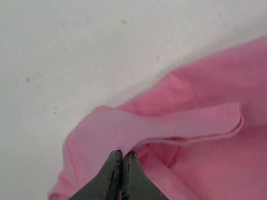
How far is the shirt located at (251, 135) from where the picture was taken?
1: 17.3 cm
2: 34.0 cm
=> 2
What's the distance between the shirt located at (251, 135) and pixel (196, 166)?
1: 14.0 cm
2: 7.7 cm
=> 2
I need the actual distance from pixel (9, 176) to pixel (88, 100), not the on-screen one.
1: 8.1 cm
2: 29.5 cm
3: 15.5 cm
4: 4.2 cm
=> 3
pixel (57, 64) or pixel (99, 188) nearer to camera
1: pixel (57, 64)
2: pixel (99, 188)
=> 2
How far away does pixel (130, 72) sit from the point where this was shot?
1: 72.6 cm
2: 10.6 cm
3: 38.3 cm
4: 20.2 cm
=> 3
